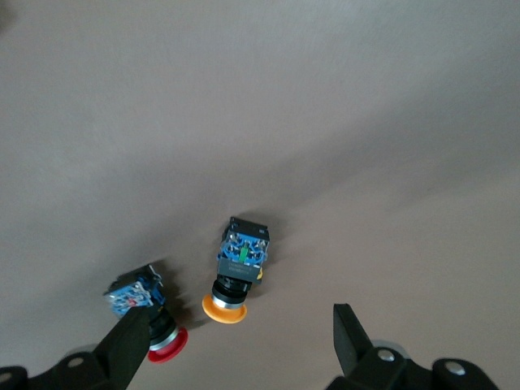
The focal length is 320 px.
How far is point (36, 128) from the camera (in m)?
0.232
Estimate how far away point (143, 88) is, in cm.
22.6
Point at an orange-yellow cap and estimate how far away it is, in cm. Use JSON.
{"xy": [226, 316], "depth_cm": 25.2}
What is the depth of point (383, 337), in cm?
30.7
